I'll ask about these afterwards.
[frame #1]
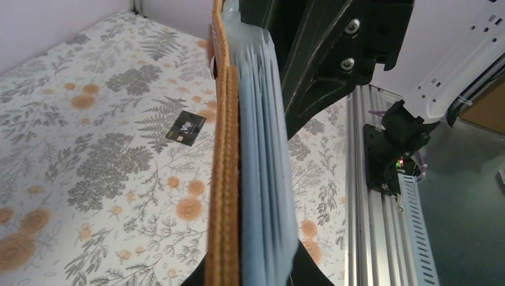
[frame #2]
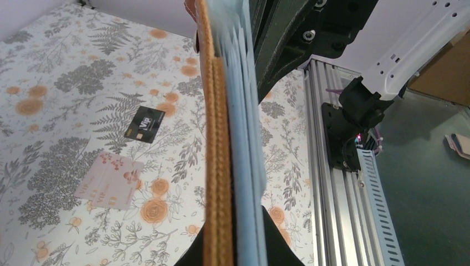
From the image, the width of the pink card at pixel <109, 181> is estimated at 55 millimeters.
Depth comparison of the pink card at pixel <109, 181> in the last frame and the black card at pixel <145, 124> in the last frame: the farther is the black card.
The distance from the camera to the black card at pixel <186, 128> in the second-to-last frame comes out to 515 millimeters.
